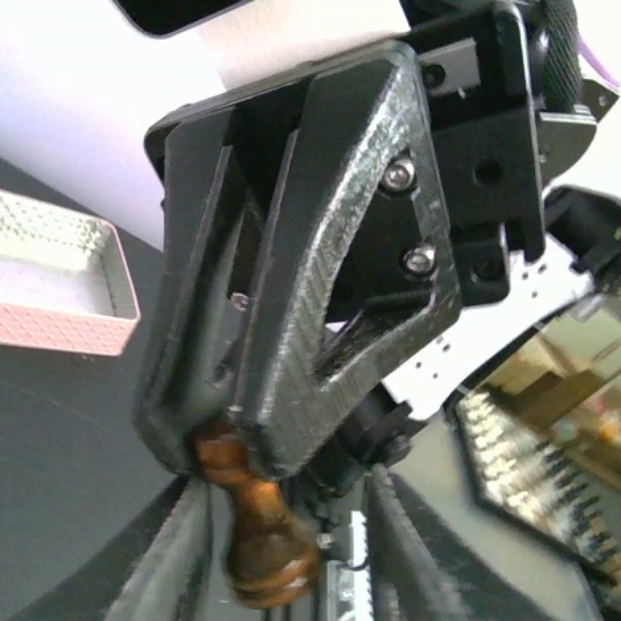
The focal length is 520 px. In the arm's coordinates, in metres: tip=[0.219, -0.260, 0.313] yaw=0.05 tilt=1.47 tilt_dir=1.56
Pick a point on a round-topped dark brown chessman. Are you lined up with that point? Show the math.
Round-topped dark brown chessman: pixel (272, 562)
Spot straight below the gripper: (291, 499)
Error right in the image ≈ -0.001 m
Error up in the image ≈ -0.011 m
Image right, in the arm's axes = (cos(yaw), sin(yaw)) = (cos(0.05), sin(0.05)) = (0.999, 0.050)
Image up, in the arm's axes = (-sin(yaw), cos(yaw)) = (-0.050, 0.999)
Move = error right × image right + error up × image up = -0.001 × (0.999, 0.050) + (-0.011) × (-0.050, 0.999) = (0.000, -0.011) m
Goal = tip + move = (0.219, -0.260) + (0.000, -0.011) = (0.219, -0.271) m
Distance to move = √(0.000² + (-0.011)²) = 0.011 m
Lined up (within 0.02 m)? 0.011 < 0.02, so yes
